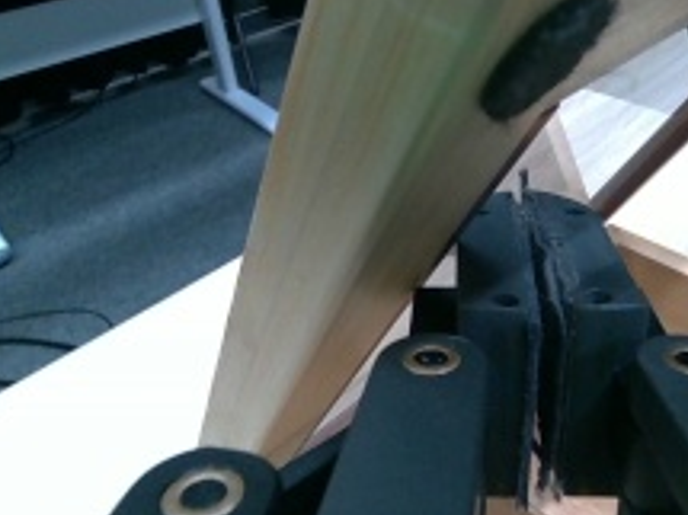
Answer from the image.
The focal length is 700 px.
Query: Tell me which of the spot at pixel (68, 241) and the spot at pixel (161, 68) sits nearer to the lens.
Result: The spot at pixel (68, 241).
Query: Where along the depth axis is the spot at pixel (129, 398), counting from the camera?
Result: 0.4 meters.
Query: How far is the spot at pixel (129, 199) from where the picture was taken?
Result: 1.8 meters.
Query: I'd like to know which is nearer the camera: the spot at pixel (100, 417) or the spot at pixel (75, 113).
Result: The spot at pixel (100, 417).
